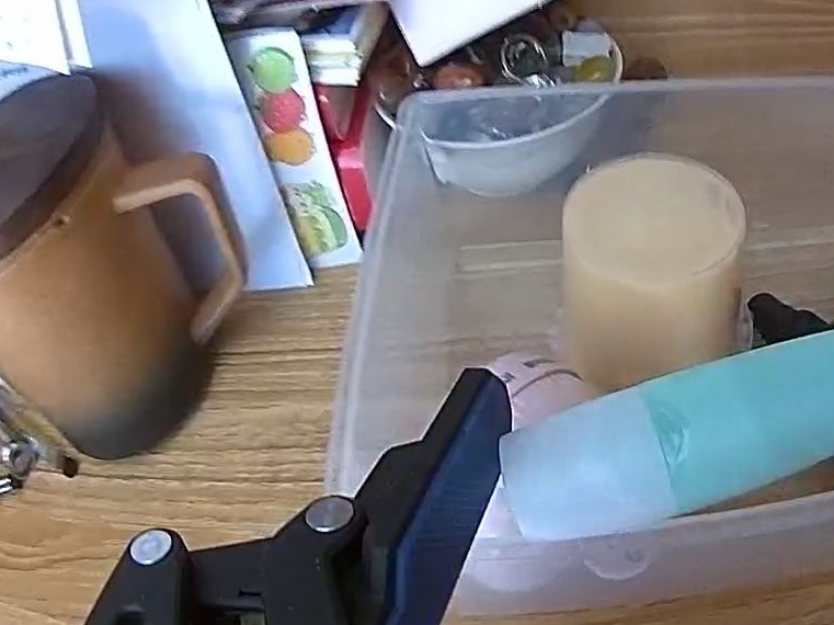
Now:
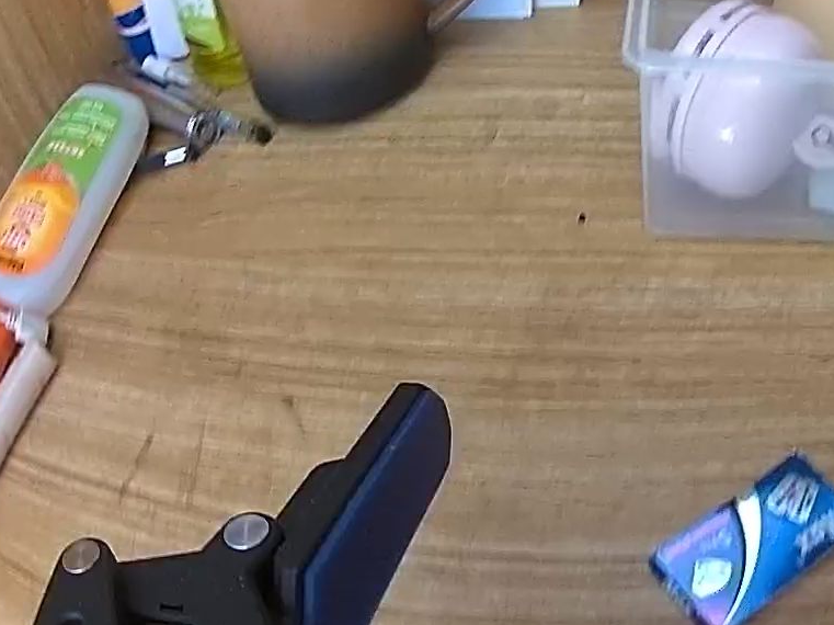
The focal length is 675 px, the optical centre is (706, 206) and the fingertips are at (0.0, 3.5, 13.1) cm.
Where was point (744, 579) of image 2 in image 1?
out of view
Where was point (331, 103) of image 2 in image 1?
[118, 443]
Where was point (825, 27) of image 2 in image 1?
[621, 342]
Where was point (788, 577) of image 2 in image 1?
out of view
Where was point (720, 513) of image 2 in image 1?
out of view
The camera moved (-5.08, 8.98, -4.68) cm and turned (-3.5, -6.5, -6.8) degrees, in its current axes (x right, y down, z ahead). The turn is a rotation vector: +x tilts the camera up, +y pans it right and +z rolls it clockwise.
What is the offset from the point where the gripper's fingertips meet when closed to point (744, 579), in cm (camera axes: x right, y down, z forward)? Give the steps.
In image 1: out of view, so can't triangulate
Estimated depth ≈ 14.3 cm
Right of the camera ≈ 0.9 cm
Down from the camera ≈ 8.9 cm
From the fingertips = (right, down, depth) - fingertips = (0.9, 8.9, 14.3) - (0.0, 3.5, 13.1) = (0.9, 5.4, 1.2) cm
Between the fingers? no
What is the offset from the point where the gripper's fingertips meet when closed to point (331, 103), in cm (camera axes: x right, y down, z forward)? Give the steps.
In image 1: (118, 443)
Lens distortion: too large to triangulate
Estimated depth ≈ 23.3 cm
Right of the camera ≈ -14.7 cm
Down from the camera ≈ -4.0 cm
From the fingertips = (right, down, depth) - fingertips = (-14.7, -4.0, 23.3) - (0.0, 3.5, 13.1) = (-14.7, -7.5, 10.2) cm
Between the fingers? no
